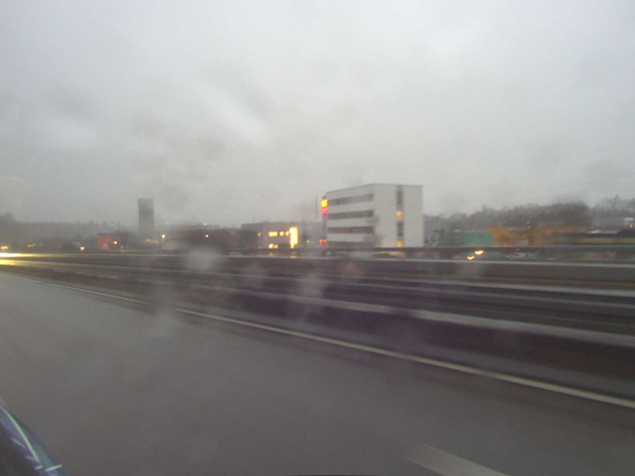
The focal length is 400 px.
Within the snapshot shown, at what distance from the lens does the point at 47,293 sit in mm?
13230

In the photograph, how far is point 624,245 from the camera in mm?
11307

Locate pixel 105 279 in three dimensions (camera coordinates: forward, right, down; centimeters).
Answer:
(1588, -827, 155)

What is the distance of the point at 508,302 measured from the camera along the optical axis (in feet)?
16.4

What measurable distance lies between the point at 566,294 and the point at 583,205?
47360 millimetres

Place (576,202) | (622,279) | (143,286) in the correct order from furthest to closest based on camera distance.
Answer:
(576,202) → (143,286) → (622,279)

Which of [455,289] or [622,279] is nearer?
[622,279]

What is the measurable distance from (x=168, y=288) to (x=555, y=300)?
34.7 feet

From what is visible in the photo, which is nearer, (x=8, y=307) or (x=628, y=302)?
(x=628, y=302)

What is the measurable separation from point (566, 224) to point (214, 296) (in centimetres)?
4681

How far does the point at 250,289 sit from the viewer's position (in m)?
8.72

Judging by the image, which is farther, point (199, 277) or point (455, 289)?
point (199, 277)

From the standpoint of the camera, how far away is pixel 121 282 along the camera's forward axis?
14842mm

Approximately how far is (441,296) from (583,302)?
176 cm

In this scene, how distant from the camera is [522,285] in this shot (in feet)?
17.0

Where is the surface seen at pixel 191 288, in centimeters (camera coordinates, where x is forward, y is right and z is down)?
(1225, -381, 149)

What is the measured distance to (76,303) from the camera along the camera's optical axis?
34.5ft

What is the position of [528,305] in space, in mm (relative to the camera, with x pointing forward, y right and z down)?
(4798, 2625, 816)

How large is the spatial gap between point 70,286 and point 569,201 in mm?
49610

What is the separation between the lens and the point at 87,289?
14290 millimetres

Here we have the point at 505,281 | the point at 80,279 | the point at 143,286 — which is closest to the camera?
the point at 505,281

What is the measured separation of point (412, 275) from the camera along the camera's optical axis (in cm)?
636

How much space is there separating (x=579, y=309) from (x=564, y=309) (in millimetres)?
152
